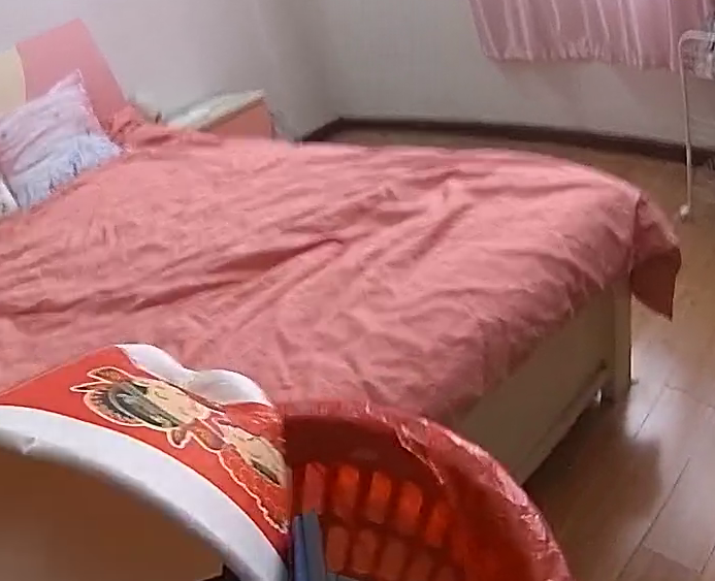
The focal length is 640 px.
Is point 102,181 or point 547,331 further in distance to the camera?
point 102,181

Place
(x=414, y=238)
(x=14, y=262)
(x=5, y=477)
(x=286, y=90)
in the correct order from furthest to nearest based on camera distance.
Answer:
(x=286, y=90)
(x=14, y=262)
(x=414, y=238)
(x=5, y=477)

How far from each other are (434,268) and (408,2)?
6.479ft

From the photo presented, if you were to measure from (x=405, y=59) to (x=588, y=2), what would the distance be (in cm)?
92.5

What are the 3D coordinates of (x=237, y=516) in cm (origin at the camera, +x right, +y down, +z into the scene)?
(-1.8, 3.5, 9.4)

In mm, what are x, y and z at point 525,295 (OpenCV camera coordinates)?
(217, 3, 805)

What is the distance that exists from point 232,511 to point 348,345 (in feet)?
2.151

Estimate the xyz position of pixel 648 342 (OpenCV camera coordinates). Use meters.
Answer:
(0.646, 0.095, 1.306)

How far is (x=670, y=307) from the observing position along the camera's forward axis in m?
1.110

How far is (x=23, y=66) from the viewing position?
1966 mm

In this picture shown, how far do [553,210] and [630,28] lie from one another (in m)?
1.271

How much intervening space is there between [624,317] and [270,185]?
769 millimetres

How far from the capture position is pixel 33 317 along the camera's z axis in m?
1.156

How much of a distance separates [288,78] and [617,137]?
1.500 metres

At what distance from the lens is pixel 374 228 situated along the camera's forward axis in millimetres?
1022

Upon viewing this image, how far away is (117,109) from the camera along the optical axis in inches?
85.75

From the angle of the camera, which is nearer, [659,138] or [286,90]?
[659,138]

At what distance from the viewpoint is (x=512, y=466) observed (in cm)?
97.5

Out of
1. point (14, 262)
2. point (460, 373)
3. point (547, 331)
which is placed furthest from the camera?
point (14, 262)

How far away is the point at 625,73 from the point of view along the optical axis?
78.30 inches

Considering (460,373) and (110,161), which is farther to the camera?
(110,161)

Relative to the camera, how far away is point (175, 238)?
4.104 ft

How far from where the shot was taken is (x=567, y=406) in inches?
42.44
